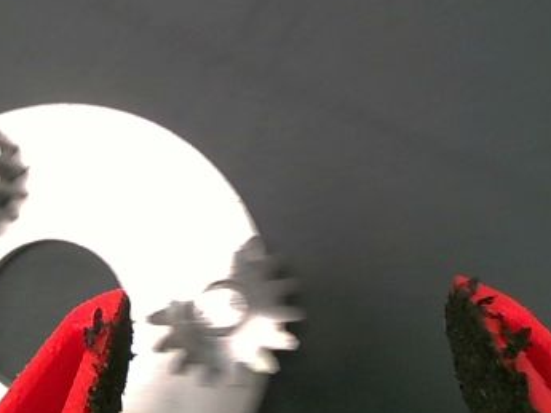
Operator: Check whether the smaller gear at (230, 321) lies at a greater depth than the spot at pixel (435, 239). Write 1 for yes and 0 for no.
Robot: 0
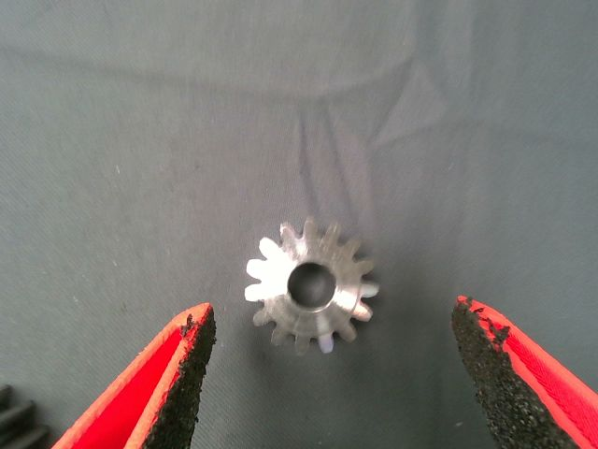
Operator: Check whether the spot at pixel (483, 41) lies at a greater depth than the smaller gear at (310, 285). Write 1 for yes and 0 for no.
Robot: 1
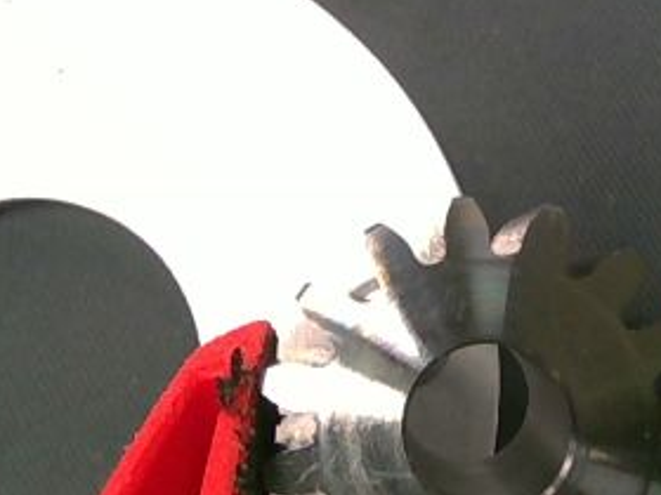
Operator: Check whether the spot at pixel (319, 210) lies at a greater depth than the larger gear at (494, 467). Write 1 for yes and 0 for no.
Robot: 1
